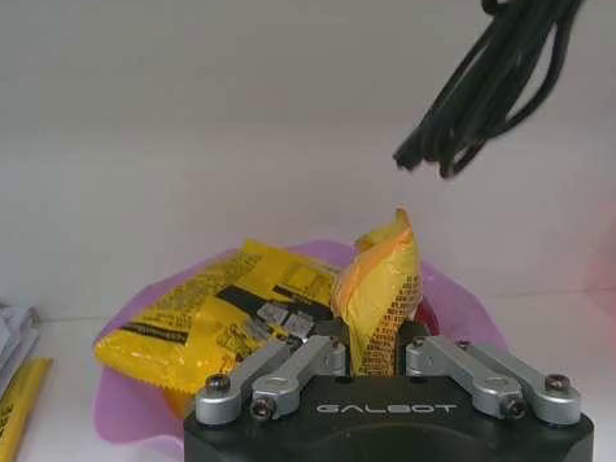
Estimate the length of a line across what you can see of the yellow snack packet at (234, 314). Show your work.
Actual size ~ 12.6 cm
Edges: (133, 377), (319, 262)
Apparent size = sqrt((319 - 133)**2 + (377 - 262)**2) = 219 px
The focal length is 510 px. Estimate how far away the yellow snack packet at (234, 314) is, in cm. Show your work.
Distance from the camera = focal length * actual size / apparent size = 510 * 12.6 / 219 = 29.3 cm
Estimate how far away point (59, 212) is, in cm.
35.6
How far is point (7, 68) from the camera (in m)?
0.320
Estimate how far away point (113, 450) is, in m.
0.268
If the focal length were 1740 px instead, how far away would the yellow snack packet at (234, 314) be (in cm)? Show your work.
Distance from the camera = focal length * actual size / apparent size = 1740 * 12.6 / 219 = 100.1 cm
